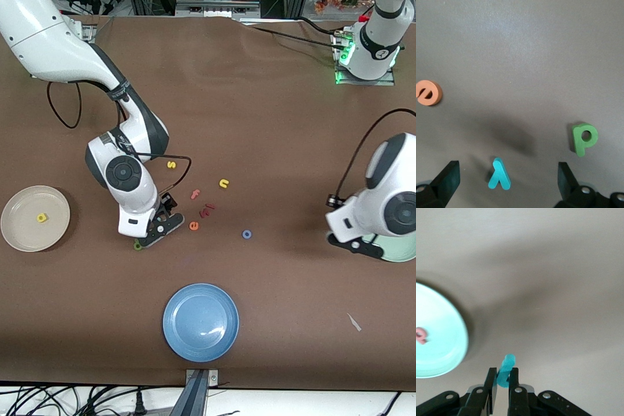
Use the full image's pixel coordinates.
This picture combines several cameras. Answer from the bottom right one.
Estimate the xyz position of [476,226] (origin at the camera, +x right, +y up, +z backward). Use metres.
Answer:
(-0.062, 0.121, -0.236)

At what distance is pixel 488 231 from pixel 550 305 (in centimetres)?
15.4

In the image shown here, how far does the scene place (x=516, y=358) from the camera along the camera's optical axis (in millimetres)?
342

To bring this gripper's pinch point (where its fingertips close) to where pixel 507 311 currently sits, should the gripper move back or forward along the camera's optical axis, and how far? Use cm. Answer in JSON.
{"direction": "forward", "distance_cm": 13.3}

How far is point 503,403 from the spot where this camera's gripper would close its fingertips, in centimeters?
28.3

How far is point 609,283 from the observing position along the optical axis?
0.288 m

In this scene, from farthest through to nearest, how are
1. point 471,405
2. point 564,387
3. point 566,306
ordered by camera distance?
point 564,387 > point 566,306 > point 471,405

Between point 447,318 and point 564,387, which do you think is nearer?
point 447,318

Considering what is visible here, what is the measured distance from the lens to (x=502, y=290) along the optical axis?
10.97 inches

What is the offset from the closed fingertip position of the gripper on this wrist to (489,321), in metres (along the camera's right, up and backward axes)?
(-0.039, 0.046, -0.139)

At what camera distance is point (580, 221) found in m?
0.244

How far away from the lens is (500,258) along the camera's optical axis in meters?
0.257

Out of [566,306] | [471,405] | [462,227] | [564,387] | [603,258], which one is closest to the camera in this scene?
[471,405]

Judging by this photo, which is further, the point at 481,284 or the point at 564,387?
the point at 564,387

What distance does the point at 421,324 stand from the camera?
0.952 feet

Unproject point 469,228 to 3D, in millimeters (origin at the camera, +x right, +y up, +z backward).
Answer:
(-73, 118, -237)

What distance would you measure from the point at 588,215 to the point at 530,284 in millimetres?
128

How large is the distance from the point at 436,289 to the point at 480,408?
23.2 centimetres

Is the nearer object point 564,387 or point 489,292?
point 489,292

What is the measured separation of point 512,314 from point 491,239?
0.128m

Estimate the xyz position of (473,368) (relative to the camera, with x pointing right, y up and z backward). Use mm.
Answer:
(-97, -118, -346)

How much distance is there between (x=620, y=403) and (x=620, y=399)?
0.016 m

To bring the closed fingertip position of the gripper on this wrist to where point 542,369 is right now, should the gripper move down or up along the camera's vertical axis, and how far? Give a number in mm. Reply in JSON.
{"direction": "down", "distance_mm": 58}

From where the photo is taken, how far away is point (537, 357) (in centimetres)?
34.5

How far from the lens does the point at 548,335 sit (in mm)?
324

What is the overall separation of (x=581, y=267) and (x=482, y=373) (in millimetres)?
282

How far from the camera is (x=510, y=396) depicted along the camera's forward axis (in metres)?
0.110
